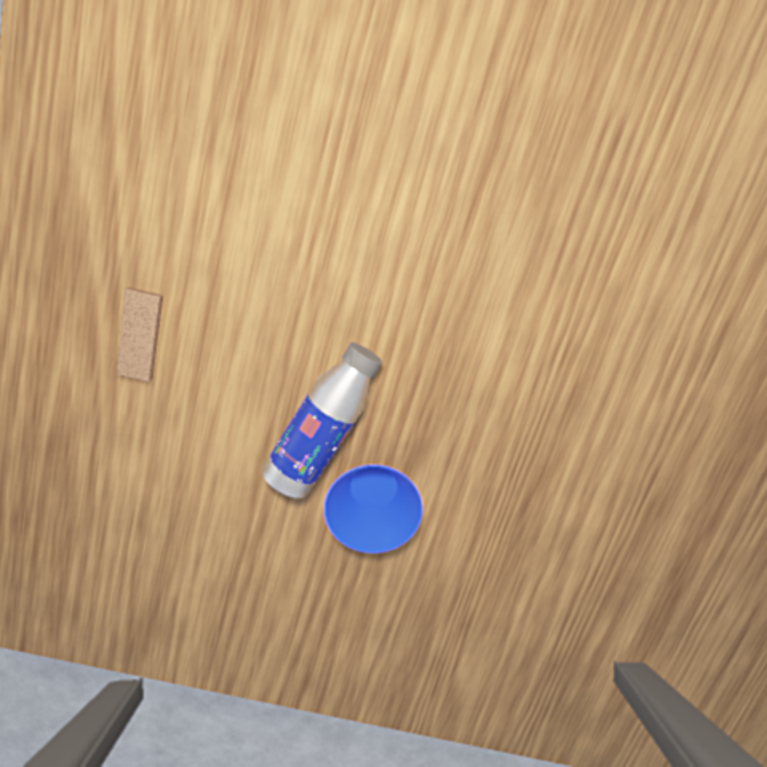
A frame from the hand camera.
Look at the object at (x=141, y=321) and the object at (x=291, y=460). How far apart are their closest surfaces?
Approximately 12 cm

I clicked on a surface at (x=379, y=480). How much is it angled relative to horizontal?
Approximately 1 deg

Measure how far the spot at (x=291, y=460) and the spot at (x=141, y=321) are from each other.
Approximately 16 cm

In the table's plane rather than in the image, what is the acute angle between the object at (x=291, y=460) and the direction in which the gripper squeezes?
Approximately 57 deg

